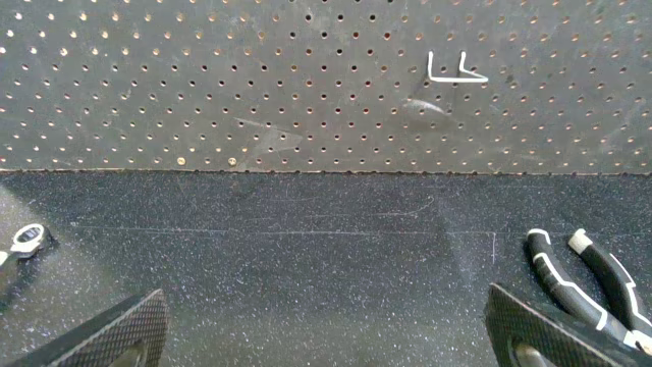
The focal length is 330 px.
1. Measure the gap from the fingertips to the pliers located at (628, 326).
0.228 m
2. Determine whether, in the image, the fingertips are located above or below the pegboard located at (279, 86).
Below
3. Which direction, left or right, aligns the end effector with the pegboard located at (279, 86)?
Left
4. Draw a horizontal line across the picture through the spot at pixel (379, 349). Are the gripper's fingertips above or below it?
Above
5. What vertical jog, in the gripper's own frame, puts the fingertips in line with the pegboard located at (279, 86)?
0.021 m up
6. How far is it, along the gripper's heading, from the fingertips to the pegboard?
0.227 m
